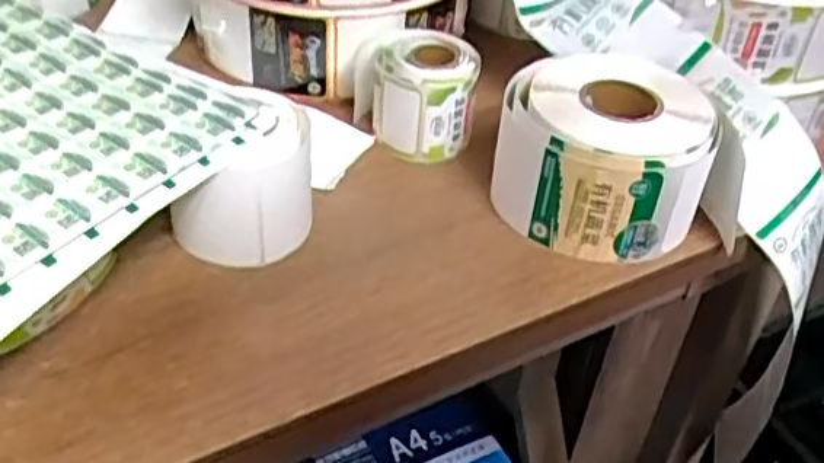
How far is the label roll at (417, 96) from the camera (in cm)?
53.3
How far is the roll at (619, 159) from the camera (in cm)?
48.3
